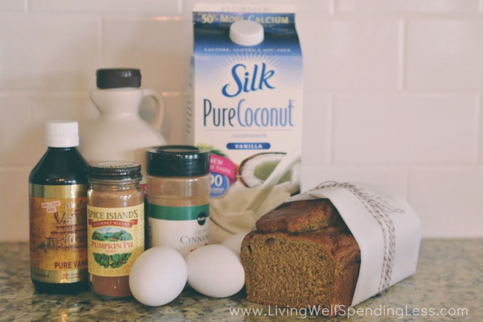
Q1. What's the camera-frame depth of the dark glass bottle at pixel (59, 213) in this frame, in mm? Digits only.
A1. 675

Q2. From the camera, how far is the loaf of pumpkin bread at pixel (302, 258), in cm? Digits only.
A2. 66.4

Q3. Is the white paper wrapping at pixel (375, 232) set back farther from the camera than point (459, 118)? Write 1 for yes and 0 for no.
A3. 0

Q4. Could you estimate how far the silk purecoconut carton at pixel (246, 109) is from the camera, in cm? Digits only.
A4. 74.5

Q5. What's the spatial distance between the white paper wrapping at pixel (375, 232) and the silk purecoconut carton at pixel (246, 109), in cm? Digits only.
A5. 15.8

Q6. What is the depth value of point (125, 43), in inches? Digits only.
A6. 32.4

